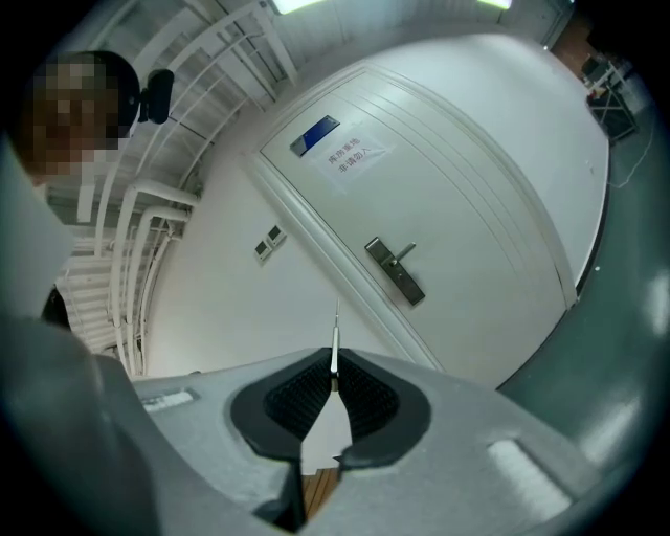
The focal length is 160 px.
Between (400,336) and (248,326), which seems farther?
(248,326)

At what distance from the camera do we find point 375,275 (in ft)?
2.147

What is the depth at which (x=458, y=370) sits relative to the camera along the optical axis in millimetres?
572

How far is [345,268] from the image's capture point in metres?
0.668

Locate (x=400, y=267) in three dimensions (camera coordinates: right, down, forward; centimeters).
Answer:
(26.3, 0.0, 62.1)

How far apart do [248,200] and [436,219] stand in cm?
93.4

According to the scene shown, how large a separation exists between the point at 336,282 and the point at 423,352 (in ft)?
1.661

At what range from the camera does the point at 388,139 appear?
23.75 inches

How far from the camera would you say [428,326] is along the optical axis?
60.8 centimetres

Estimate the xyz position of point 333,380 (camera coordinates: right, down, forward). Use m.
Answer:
(-0.002, 0.078, 0.096)

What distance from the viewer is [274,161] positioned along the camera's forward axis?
2.413 feet

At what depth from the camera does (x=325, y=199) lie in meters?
0.686

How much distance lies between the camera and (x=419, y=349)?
2.000 feet

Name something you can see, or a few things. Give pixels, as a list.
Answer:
- thin silver metal key (334, 341)

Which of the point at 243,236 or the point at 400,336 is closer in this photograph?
the point at 400,336

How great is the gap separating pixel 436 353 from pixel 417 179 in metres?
0.778

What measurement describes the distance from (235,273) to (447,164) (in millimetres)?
1209

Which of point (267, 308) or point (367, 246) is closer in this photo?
point (367, 246)
